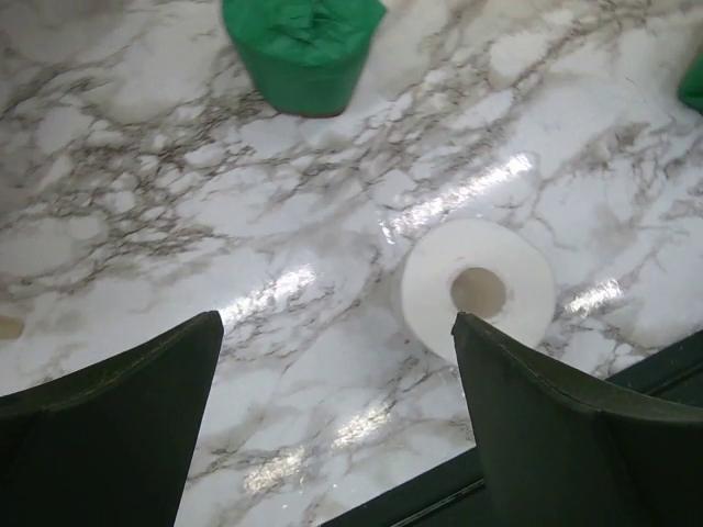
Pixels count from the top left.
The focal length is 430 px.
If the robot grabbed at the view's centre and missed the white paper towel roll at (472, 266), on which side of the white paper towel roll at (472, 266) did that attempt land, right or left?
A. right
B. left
B
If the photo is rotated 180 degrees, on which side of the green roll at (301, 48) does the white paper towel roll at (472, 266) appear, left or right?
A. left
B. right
A
